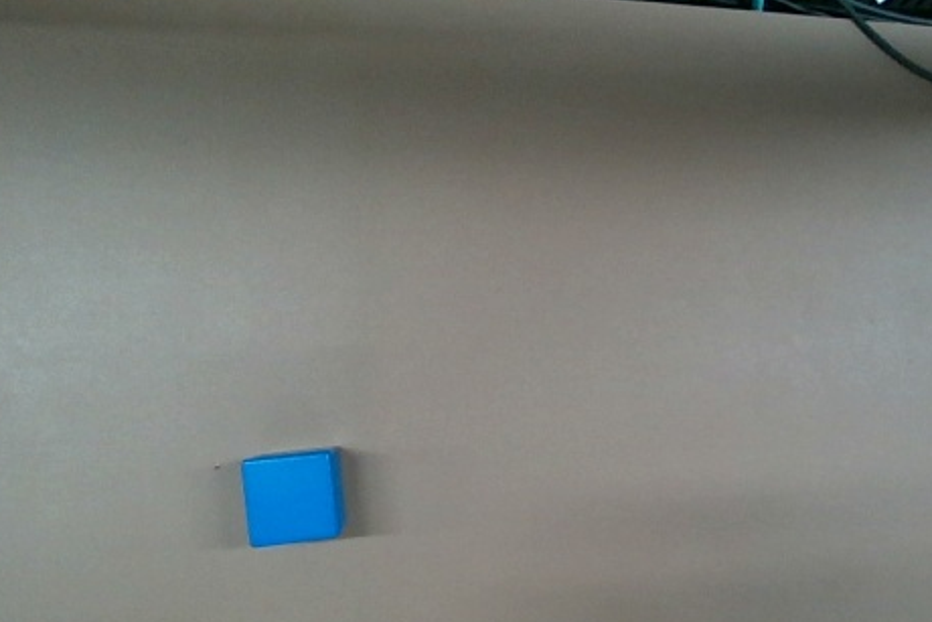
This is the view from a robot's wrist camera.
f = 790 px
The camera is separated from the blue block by 441 mm.
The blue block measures 52 mm across.
